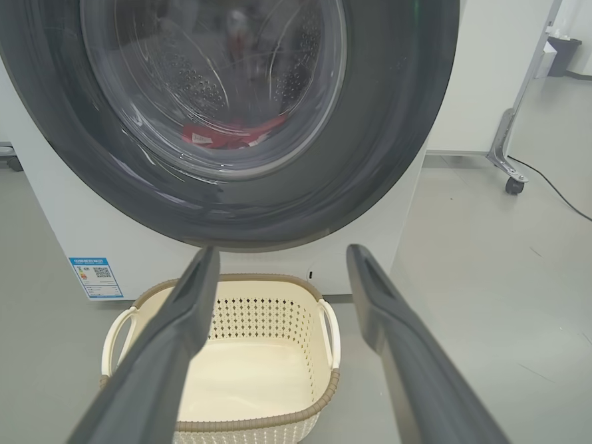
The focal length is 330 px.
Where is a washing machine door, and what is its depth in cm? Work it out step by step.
Pixel: (396, 132)
Edge pixels: (25, 108), (439, 108)
Size in pixels = 439 - 25 = 414 px
Actual size ~ 42.1 cm
Distance = focal length * actual size / size in pixels = 330 * 42.1 / 414 = 33.6 cm
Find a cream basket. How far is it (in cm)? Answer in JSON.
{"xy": [257, 421], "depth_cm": 31.5}
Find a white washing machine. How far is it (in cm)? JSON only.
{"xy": [70, 231], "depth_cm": 46.4}
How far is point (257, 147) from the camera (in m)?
0.418
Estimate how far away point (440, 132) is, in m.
1.008
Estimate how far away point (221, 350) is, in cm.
49.6
